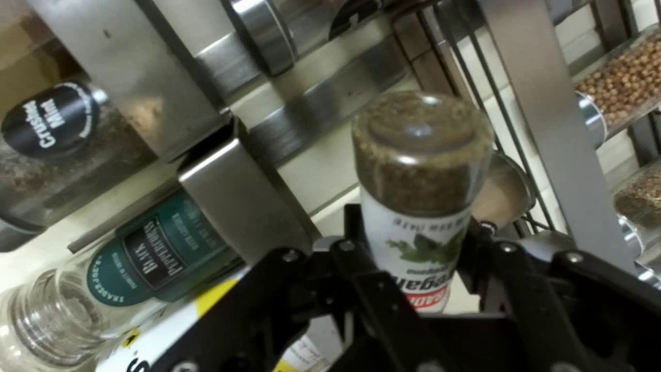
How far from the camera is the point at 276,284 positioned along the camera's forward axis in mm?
104

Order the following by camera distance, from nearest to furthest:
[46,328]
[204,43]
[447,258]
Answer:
[447,258] < [46,328] < [204,43]

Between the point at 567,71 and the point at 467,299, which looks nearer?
the point at 567,71

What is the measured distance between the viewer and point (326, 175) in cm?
22.9

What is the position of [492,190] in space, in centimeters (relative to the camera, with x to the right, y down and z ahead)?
(8.7, 0.2, 20.7)

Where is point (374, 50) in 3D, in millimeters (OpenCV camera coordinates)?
(23, -78, 215)

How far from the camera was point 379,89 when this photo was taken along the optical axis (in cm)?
22.1

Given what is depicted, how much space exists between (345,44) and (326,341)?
0.155 metres

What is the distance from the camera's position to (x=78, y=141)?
0.135 metres

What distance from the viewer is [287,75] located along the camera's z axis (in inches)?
8.29

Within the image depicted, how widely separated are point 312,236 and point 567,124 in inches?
4.61

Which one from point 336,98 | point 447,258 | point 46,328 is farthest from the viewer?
point 336,98

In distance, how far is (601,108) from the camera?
20.8cm

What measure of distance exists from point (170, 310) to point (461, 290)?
0.194m

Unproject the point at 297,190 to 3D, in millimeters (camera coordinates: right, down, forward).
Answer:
(-21, 2, 227)

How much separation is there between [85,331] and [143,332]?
0.077ft

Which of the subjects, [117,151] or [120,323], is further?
[120,323]

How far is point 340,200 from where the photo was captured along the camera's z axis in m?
0.231

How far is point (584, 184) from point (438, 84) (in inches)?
3.75

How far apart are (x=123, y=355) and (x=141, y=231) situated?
0.061 metres

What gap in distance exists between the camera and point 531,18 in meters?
0.142

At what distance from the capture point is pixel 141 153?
0.148 metres

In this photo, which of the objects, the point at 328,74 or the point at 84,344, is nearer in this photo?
the point at 84,344
